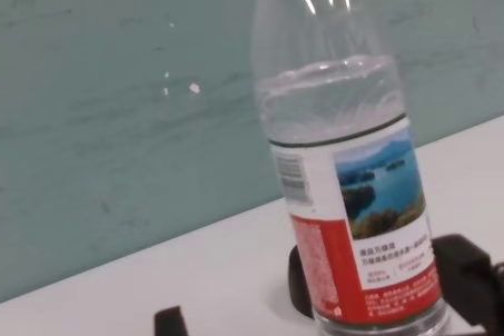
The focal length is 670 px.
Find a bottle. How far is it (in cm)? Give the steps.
Pixel: (327, 84)
Opposite edges: (269, 138), (404, 107)
Apparent size = √((404 − 269)² + (138 − 107)²) = 139 px
Real size ≈ 5.9 cm
Distance from the camera = focal length × real size / apparent size = 670 × 5.9 / 139 = 28.4 cm
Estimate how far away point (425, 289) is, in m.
0.302
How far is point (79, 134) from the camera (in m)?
0.560
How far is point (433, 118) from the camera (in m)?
0.663
